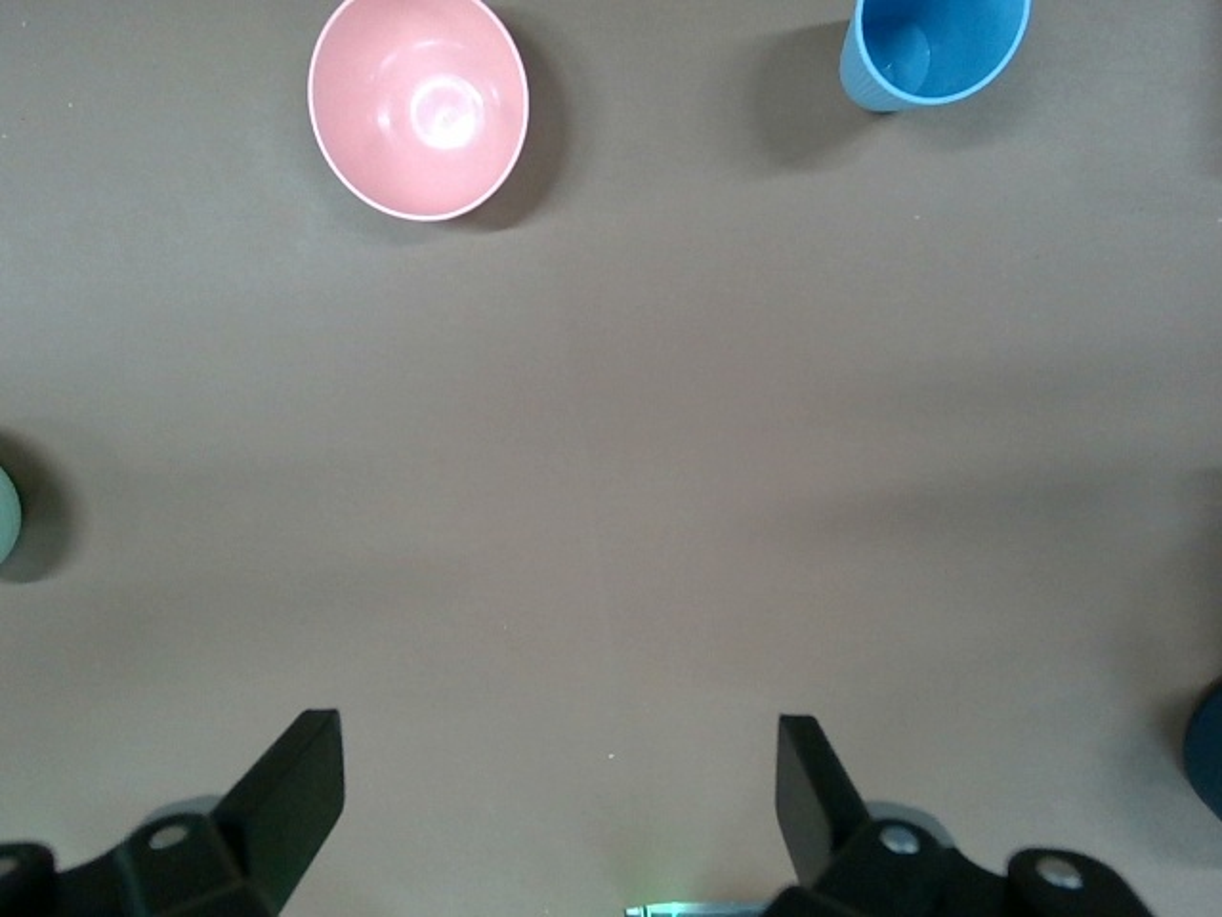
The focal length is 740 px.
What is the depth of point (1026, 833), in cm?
60.6
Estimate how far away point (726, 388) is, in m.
0.525
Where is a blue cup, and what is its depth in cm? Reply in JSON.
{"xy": [913, 52], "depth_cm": 45.6}
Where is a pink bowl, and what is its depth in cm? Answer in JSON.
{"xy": [417, 81], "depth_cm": 47.3}
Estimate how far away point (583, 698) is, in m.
0.604
